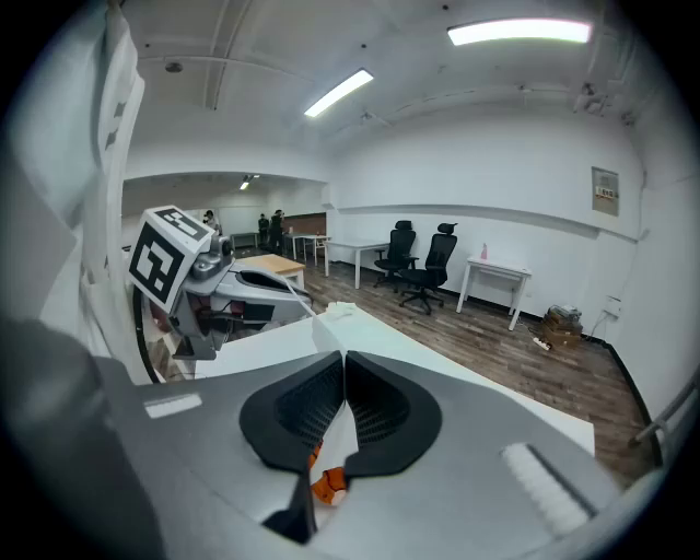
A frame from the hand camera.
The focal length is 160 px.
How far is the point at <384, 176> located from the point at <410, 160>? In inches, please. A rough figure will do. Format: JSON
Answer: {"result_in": 21}
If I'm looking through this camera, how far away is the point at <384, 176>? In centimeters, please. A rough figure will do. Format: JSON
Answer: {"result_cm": 260}
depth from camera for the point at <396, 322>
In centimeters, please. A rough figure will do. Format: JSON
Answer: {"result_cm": 177}
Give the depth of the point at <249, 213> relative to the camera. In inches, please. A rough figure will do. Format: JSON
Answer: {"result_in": 192}
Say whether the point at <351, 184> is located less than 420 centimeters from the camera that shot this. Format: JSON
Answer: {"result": true}
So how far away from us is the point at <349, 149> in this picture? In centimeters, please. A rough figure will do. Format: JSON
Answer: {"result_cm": 296}
